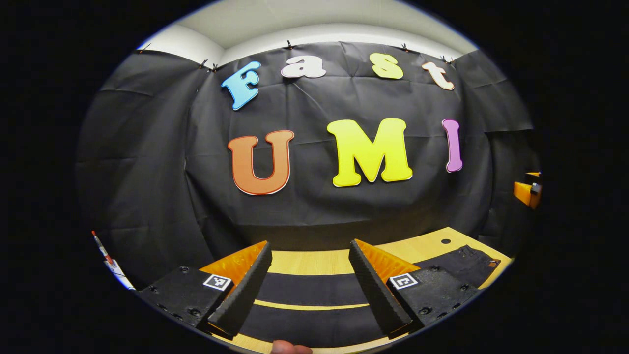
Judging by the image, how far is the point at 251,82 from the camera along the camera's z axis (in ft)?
2.195

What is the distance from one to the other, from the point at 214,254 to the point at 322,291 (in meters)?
0.659

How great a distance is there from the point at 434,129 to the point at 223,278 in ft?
2.933

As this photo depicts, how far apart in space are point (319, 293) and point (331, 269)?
7.01 inches

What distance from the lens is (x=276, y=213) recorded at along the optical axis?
64.4cm

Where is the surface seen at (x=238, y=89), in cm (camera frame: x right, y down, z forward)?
(-42.5, -58.0, 67.0)

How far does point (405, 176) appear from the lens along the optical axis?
58.7 cm

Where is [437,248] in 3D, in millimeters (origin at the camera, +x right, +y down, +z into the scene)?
(516, 321, 445)

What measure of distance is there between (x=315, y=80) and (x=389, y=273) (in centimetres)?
85.2

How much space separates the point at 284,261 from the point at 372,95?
0.945 meters

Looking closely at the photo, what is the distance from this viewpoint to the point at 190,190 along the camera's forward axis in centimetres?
63.4

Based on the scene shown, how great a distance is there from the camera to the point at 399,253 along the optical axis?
1.637 ft

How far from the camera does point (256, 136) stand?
66.4cm

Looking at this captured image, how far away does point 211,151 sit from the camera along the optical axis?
25.87 inches

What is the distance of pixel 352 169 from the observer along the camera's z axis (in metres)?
0.613

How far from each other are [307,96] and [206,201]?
30.25 inches

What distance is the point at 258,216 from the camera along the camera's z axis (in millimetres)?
649

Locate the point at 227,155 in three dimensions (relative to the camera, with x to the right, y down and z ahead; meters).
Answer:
(-0.415, -0.135, 0.671)
